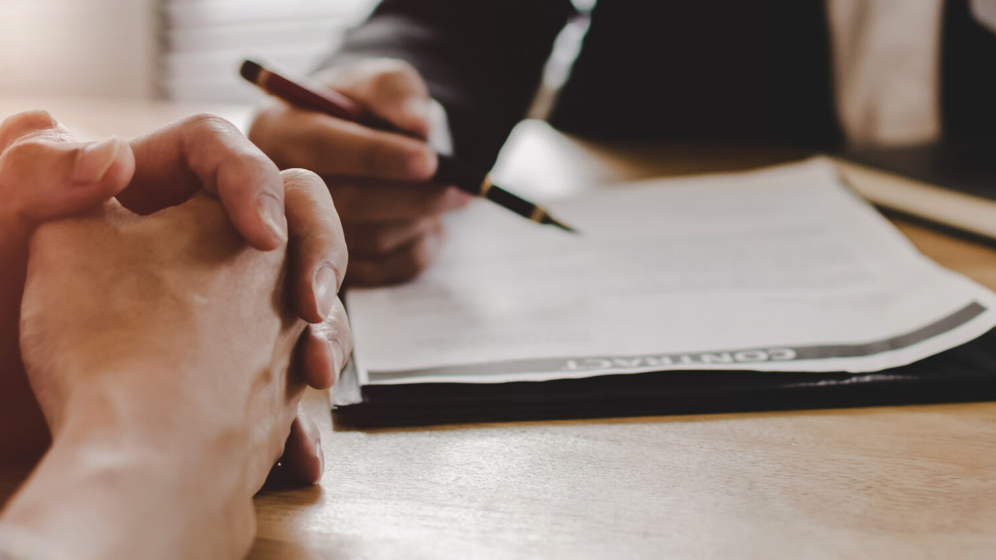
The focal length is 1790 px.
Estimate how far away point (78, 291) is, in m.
0.433
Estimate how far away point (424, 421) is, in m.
0.499
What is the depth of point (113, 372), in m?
0.417
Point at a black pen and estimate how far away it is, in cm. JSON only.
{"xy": [382, 123], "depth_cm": 64.3}
